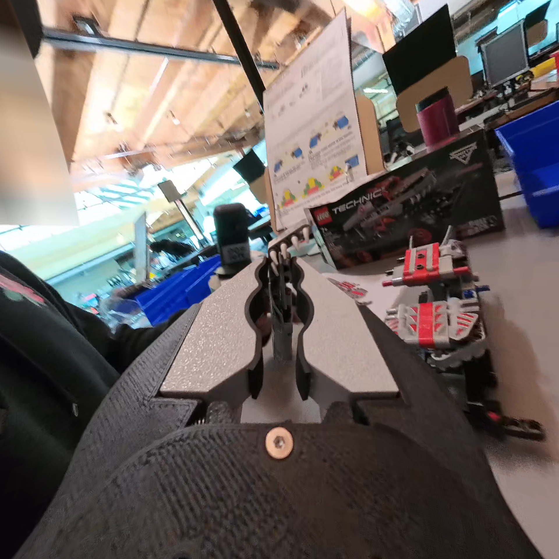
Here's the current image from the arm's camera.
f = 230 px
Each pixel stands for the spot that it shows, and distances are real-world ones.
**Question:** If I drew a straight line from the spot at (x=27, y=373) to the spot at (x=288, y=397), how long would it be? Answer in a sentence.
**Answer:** My estimate is 0.231m.

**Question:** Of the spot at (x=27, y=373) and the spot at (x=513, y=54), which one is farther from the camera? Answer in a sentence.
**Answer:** It's the spot at (x=513, y=54).

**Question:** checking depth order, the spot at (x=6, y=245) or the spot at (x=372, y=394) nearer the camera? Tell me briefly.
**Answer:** Looks like the spot at (x=372, y=394).

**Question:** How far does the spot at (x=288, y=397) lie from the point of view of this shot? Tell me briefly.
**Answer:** Maybe 0.255m.

